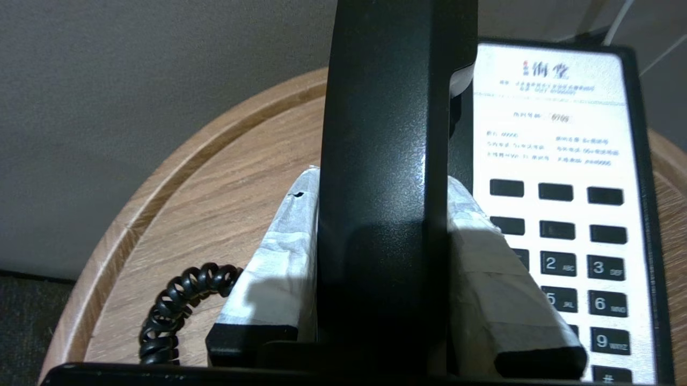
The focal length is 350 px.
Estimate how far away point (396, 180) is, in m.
0.092
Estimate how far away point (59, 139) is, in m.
0.354
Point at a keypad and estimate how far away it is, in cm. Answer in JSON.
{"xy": [559, 264], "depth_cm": 16.2}
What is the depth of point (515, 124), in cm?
17.5
